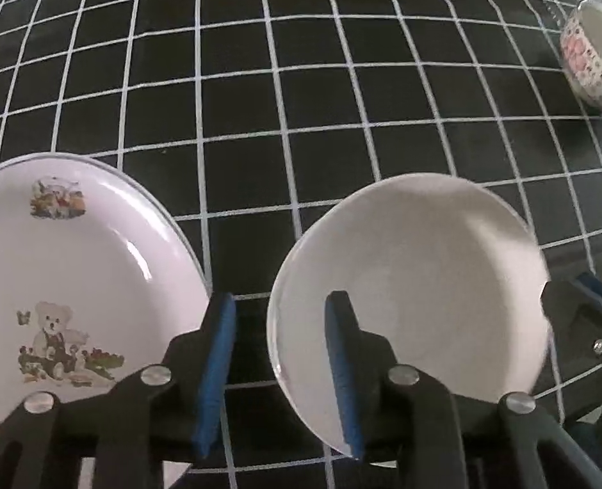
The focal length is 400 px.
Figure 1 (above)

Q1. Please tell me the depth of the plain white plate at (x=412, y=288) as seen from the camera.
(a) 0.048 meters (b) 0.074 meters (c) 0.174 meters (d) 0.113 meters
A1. c

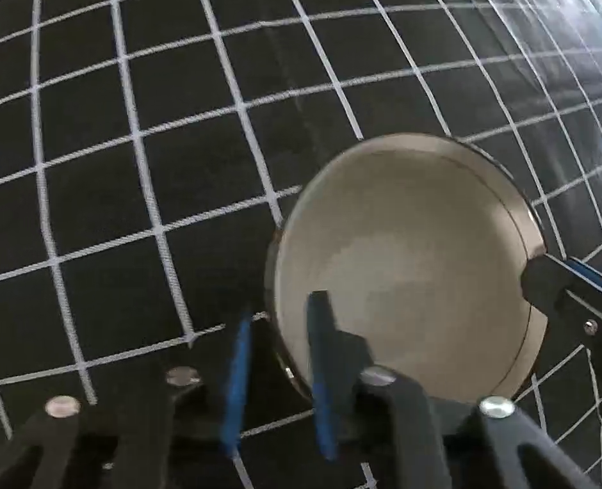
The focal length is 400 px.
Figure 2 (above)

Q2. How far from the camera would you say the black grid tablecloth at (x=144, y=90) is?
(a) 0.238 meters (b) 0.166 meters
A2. b

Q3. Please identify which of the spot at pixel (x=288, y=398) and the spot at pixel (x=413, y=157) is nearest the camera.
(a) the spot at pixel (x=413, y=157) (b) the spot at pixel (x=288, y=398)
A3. a

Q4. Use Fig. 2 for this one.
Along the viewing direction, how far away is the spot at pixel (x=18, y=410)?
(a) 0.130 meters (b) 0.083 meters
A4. a

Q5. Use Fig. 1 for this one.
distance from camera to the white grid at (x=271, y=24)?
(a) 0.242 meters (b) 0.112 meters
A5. a

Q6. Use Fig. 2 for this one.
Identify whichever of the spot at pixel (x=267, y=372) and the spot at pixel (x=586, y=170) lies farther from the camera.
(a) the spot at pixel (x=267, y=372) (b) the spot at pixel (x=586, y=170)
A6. b

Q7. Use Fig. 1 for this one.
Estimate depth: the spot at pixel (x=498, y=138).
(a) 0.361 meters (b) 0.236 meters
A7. b

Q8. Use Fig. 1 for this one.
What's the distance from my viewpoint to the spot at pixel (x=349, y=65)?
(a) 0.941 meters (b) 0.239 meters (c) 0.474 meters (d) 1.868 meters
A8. b

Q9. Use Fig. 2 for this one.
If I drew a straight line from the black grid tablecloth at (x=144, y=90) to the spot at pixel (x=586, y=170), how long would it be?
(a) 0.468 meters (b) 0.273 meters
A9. b

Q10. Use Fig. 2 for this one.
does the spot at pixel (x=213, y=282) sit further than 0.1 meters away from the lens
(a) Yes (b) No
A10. a

